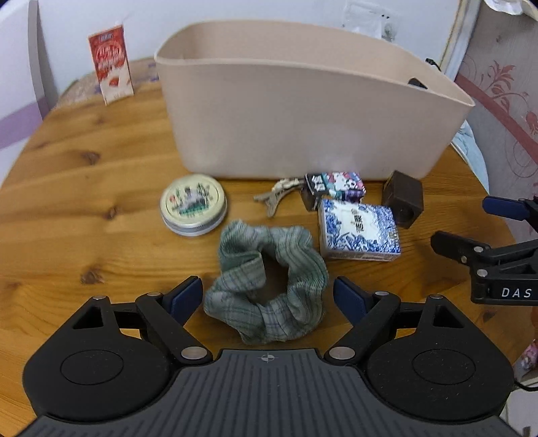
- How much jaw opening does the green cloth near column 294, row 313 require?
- Somewhere near 61 millimetres.
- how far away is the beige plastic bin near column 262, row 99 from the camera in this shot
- 150 millimetres or so.
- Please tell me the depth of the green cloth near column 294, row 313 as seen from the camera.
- 137 millimetres, roughly.
